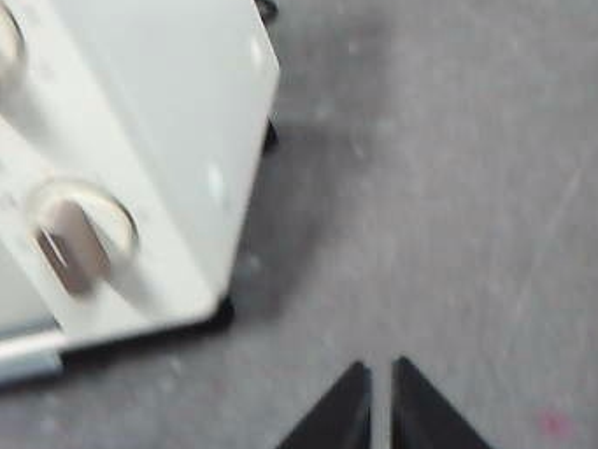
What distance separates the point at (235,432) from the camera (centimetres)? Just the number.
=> 29.2
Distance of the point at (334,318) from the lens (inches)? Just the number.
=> 12.7
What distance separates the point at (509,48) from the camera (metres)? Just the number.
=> 0.452
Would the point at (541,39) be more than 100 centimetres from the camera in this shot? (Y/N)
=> N
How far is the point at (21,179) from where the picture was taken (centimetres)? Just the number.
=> 27.4
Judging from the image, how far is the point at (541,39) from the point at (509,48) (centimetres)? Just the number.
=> 1.9
